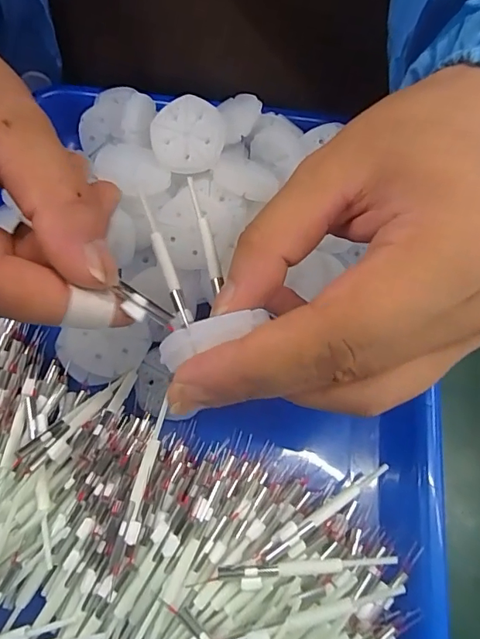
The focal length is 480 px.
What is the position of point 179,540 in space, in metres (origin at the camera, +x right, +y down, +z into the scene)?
(-0.025, 0.083, 0.193)

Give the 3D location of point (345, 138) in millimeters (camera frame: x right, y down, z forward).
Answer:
(34, -62, 156)

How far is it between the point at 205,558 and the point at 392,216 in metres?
0.147

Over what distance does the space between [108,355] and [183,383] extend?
104mm

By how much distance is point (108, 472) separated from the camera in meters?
0.204

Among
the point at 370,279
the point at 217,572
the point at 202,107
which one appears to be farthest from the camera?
the point at 202,107

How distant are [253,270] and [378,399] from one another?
5.9 cm

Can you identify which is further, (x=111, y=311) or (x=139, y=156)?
(x=139, y=156)

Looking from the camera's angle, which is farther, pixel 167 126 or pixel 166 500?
pixel 167 126

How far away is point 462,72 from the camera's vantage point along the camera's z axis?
178 mm

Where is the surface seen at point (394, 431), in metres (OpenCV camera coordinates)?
(0.071, 0.049, 0.231)

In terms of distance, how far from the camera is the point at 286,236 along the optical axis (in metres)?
0.149

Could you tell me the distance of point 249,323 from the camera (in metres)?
0.144

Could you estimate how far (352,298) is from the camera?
0.123 metres

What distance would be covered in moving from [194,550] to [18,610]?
76mm

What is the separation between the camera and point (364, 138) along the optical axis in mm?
152

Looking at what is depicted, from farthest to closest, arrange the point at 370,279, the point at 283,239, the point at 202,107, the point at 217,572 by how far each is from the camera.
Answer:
1. the point at 202,107
2. the point at 217,572
3. the point at 283,239
4. the point at 370,279

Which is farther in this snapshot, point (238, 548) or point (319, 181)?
point (238, 548)

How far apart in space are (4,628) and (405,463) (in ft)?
0.590

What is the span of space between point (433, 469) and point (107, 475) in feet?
0.451

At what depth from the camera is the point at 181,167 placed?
9.40 inches

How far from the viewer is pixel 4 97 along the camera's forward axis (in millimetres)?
146

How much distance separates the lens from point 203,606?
0.628 ft
